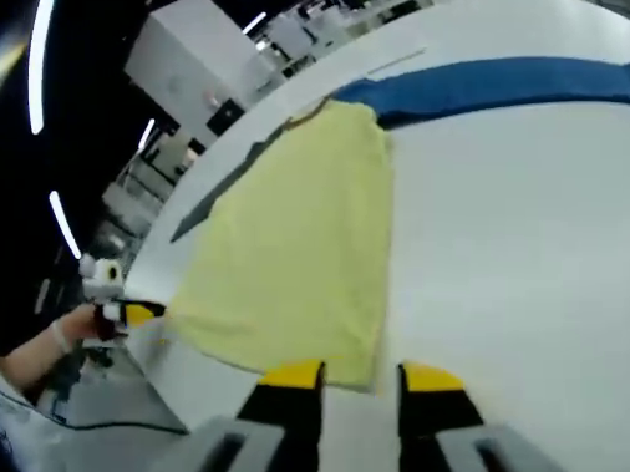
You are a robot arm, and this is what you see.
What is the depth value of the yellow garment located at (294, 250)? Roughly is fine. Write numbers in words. nine inches
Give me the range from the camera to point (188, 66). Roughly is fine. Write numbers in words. eighty-seven inches
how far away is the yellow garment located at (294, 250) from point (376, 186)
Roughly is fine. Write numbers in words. three inches
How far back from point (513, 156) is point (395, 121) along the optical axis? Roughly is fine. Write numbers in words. four inches
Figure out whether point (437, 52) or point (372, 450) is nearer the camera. point (372, 450)
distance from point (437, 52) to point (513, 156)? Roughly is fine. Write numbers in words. eleven inches
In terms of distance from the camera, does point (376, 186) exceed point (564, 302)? yes
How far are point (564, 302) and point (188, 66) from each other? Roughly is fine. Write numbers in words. one hundred twenty-eight inches
